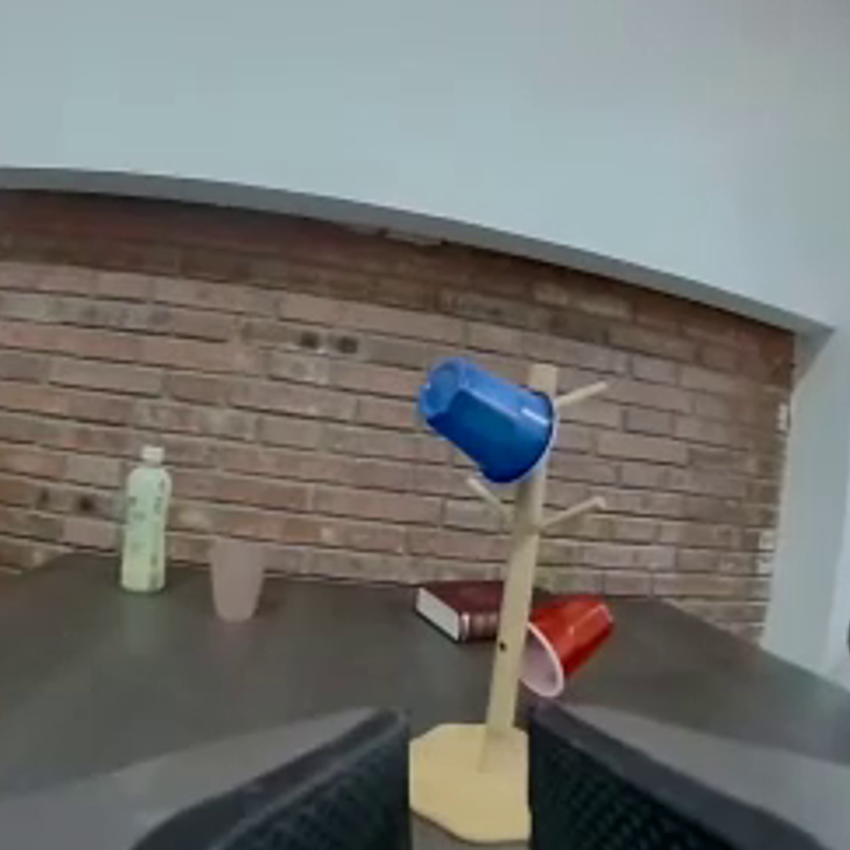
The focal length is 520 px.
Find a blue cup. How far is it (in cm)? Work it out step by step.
Location: (505, 425)
Endpoints: (422, 397), (548, 451)
Size in the image = √((548 - 422)² + (451 - 397)²) = 137 px
Real size ≈ 9.0 cm
Depth = focal length · real size / size in the image = 520 · 9.0 / 137 = 34.2 cm
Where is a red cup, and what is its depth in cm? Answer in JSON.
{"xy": [568, 631], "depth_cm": 40.5}
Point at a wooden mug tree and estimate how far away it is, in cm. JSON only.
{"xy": [466, 774], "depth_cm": 37.8}
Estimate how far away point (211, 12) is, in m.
0.771
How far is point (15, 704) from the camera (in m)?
0.349
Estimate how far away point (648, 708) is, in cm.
55.4
